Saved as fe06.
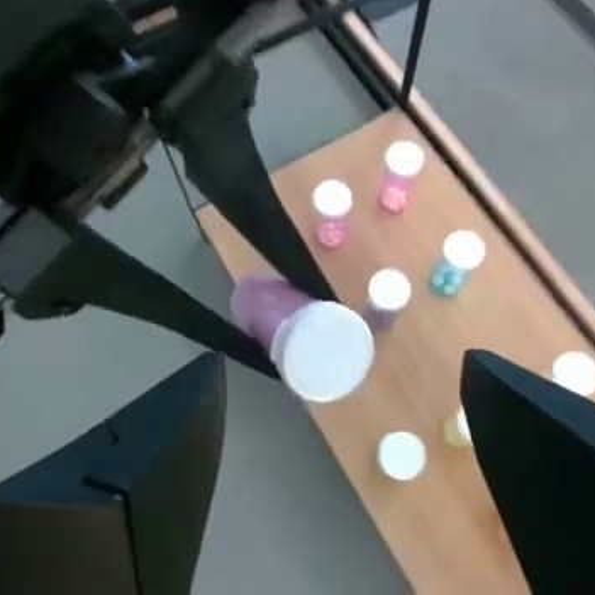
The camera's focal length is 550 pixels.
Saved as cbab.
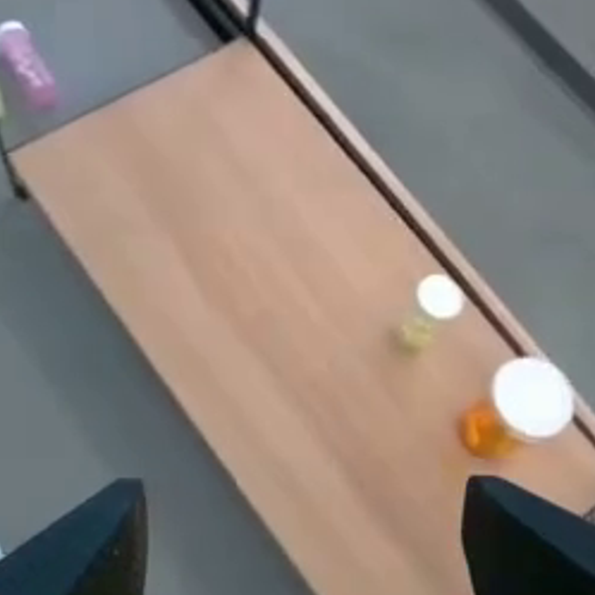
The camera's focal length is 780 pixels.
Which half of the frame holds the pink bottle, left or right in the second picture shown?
left
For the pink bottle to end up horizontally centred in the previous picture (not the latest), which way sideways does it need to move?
left
